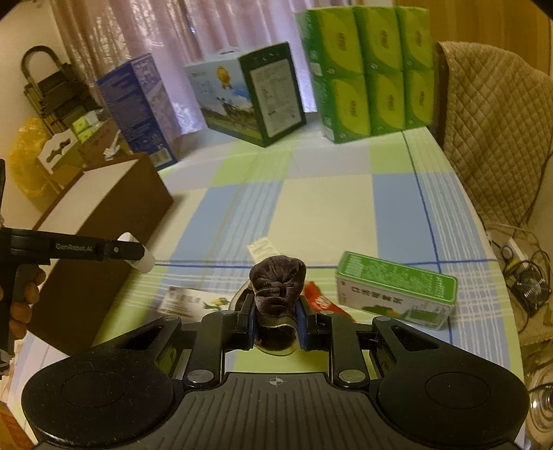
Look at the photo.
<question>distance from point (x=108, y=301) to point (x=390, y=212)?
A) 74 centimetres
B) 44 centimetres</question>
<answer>B</answer>
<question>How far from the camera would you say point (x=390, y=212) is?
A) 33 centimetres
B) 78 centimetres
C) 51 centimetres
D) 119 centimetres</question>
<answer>A</answer>
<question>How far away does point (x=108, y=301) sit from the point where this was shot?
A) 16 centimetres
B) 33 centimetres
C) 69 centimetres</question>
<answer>B</answer>
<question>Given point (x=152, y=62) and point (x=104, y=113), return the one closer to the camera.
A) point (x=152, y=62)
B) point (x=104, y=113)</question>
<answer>A</answer>
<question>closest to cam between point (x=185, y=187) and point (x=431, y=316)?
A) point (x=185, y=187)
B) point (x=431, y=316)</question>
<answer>B</answer>
